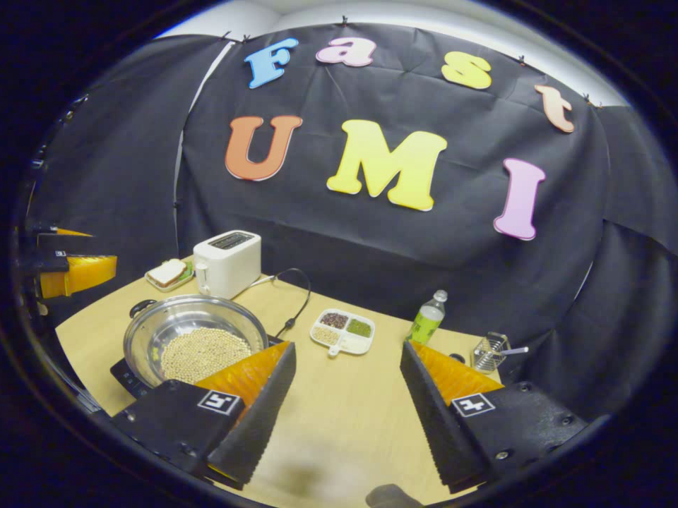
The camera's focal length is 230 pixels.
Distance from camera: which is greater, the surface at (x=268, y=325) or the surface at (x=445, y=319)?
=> Of the surface at (x=268, y=325) and the surface at (x=445, y=319), the camera is farther from the surface at (x=445, y=319).
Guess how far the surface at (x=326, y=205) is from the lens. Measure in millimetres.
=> The scene depth at the surface at (x=326, y=205) is 752 mm.
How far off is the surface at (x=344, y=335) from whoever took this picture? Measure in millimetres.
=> The camera is separated from the surface at (x=344, y=335) by 544 mm.
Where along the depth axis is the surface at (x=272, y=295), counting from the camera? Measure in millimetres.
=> From the viewpoint of this photo, the surface at (x=272, y=295) is 676 mm away.
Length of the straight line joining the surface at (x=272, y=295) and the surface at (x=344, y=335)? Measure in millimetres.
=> From the surface at (x=272, y=295) to the surface at (x=344, y=335) it is 270 mm.
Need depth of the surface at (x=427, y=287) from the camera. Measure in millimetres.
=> The z-distance from the camera to the surface at (x=427, y=287) is 749 mm.
